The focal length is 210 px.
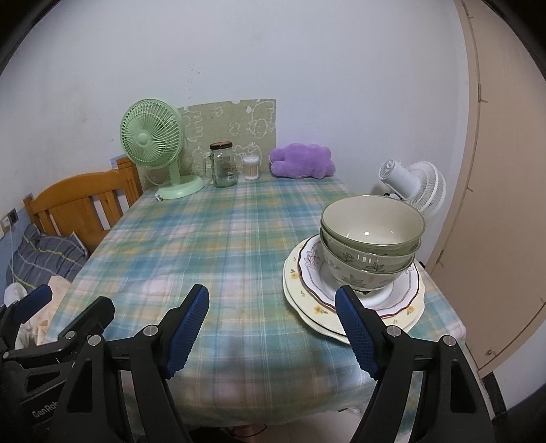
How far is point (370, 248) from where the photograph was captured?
0.598 feet

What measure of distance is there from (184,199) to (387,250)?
1.855 feet

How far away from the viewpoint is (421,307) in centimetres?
20.8

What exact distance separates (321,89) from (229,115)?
1.131ft

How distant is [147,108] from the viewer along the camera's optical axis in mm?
412

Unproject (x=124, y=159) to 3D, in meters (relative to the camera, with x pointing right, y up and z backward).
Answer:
(-0.558, 0.280, -0.621)

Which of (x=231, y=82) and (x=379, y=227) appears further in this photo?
(x=231, y=82)

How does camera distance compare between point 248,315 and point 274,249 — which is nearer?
point 248,315

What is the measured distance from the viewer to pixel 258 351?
8.69 inches

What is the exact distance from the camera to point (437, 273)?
1.036m

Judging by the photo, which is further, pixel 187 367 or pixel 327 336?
pixel 327 336

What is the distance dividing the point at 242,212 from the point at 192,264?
19.9 cm

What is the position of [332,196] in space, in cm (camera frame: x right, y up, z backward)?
(17.2, 10.5, -57.5)

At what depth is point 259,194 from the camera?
597mm

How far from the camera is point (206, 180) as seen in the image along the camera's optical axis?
28.32 inches

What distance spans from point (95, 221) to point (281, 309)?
3.256 feet

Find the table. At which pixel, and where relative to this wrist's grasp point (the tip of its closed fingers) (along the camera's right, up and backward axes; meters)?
(239,245), offset (-0.062, 0.013, -0.266)

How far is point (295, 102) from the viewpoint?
0.638 metres
